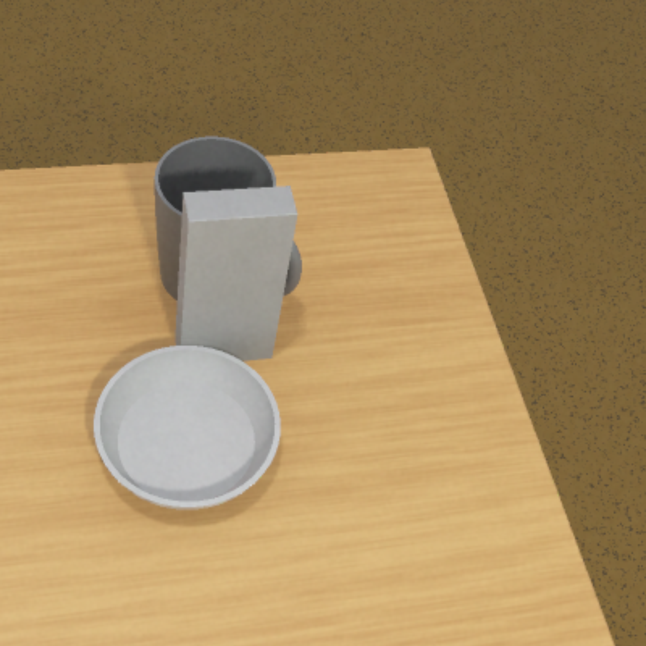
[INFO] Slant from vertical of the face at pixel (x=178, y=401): 90 degrees
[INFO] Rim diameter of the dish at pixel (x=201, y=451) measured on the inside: 11.3 centimeters
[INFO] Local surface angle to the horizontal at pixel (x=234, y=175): 87 degrees
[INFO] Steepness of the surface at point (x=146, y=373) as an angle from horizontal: 64 degrees
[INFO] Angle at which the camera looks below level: 53 degrees
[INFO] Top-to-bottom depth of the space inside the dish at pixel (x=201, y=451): 2.3 centimeters
